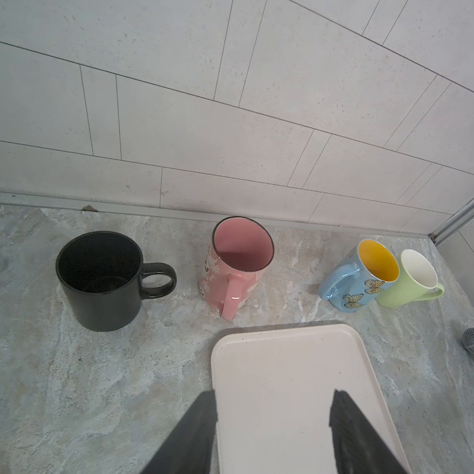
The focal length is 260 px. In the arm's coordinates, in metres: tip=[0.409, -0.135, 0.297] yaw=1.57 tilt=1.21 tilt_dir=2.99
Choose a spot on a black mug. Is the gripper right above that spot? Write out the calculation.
Black mug: at (100, 265)
Where the gripper would land: (181, 462)
Gap right in the picture ≈ -0.147 m
Gap up in the picture ≈ 0.183 m
Picture right, in the arm's axes = (cos(yaw), sin(yaw)) = (cos(1.57), sin(1.57)) = (0.001, 1.000)
Picture up, in the arm's axes = (-sin(yaw), cos(yaw)) = (-1.000, 0.001)
Move = gap right × picture right + gap up × picture up = -0.147 × (0.001, 1.000) + 0.183 × (-1.000, 0.001) = (-0.183, -0.147) m
Target = tip + move = (0.409, -0.135) + (-0.183, -0.147) = (0.226, -0.282) m
Distance to move = √((-0.183)² + (-0.147)²) = 0.235 m
Lined up (within 0.02 m)? 0.235 ≥ 0.02, so no
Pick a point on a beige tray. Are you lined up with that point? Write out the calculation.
Beige tray: at (279, 372)
Where the gripper would land: (181, 462)
Gap right in the picture ≈ 0.116 m
Gap up in the picture ≈ 0.101 m
Picture right, in the arm's axes = (cos(yaw), sin(yaw)) = (cos(1.57), sin(1.57)) = (0.001, 1.000)
Picture up, in the arm's axes = (-sin(yaw), cos(yaw)) = (-1.000, 0.001)
Move = gap right × picture right + gap up × picture up = 0.116 × (0.001, 1.000) + 0.101 × (-1.000, 0.001) = (-0.101, 0.116) m
Target = tip + move = (0.409, -0.135) + (-0.101, 0.116) = (0.308, -0.019) m
Distance to move = √((-0.101)² + 0.116²) = 0.154 m
Lined up (within 0.02 m)? 0.154 ≥ 0.02, so no
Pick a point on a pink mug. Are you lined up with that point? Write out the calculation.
Pink mug: at (240, 254)
Where the gripper would land: (181, 462)
Gap right in the picture ≈ 0.027 m
Gap up in the picture ≈ 0.237 m
Picture right, in the arm's axes = (cos(yaw), sin(yaw)) = (cos(1.57), sin(1.57)) = (0.001, 1.000)
Picture up, in the arm's axes = (-sin(yaw), cos(yaw)) = (-1.000, 0.001)
Move = gap right × picture right + gap up × picture up = 0.027 × (0.001, 1.000) + 0.237 × (-1.000, 0.001) = (-0.237, 0.027) m
Target = tip + move = (0.409, -0.135) + (-0.237, 0.027) = (0.172, -0.108) m
Distance to move = √((-0.237)² + 0.027²) = 0.239 m
Lined up (within 0.02 m)? 0.239 ≥ 0.02, so no
